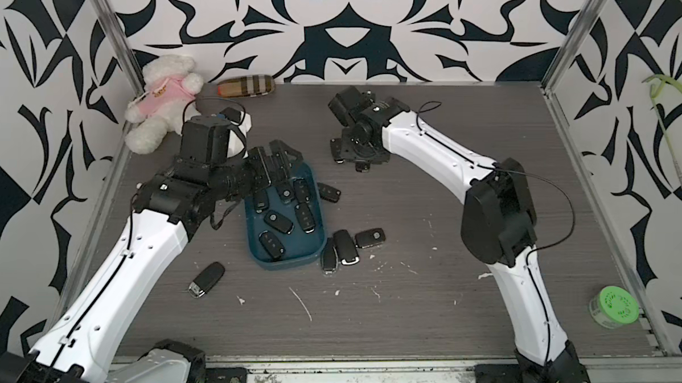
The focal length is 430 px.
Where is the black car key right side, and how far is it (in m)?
(304, 210), 0.960 m
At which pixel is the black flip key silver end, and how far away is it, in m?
(329, 262), 0.895 m
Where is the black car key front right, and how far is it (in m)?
(374, 237), 0.924 m
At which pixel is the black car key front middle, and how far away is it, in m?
(348, 254), 0.902 m
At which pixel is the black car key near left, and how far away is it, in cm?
(210, 278), 87.0 cm
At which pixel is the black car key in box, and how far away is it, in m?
(303, 197), 0.980 m
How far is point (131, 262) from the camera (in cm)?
46.9
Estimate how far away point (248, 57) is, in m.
1.196
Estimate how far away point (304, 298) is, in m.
0.862
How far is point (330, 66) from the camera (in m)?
1.222
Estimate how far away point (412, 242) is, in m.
0.935
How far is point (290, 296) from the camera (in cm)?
86.3
